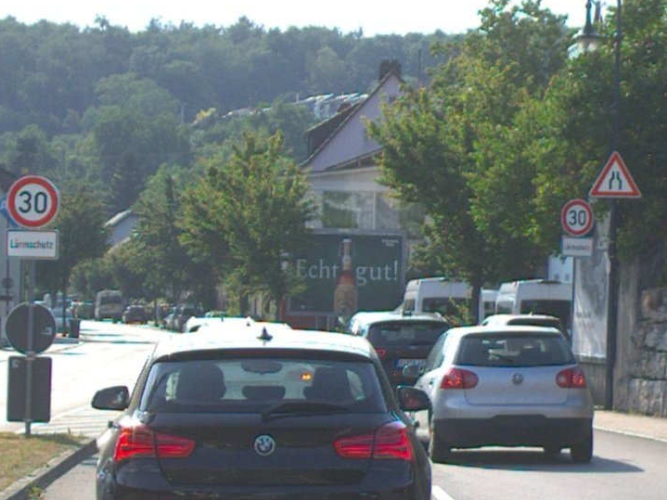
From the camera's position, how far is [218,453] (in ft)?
51.3

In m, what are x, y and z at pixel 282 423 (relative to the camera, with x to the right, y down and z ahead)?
(-0.25, 0.85, 15.70)

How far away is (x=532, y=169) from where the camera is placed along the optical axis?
57.0 m

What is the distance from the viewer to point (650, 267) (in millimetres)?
53328

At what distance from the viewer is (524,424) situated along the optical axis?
108ft

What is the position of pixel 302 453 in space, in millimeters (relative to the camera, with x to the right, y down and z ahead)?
(-150, 996, 15687)

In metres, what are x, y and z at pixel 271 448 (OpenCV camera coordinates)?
(-0.30, 0.97, 15.57)

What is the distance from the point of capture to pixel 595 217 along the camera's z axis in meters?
52.5

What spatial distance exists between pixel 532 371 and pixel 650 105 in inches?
784

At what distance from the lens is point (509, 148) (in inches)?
2305

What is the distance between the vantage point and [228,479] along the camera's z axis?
15666 millimetres

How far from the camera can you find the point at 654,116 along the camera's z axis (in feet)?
172

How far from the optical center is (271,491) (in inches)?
615
